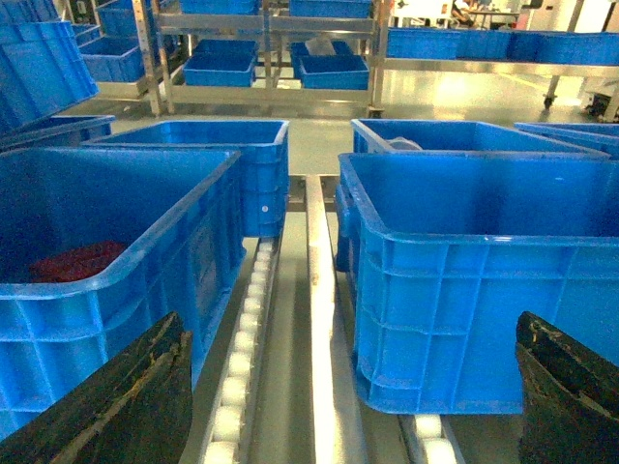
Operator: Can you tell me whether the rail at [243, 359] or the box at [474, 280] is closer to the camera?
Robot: The box.
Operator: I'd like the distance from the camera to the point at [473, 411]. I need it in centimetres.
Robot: 32.4 centimetres.
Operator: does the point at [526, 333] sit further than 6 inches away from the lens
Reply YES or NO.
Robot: NO.
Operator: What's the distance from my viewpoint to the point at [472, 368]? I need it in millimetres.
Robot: 315 millimetres.
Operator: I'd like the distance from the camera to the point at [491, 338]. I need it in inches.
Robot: 11.9 inches.
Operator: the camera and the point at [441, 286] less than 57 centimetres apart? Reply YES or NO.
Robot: YES.
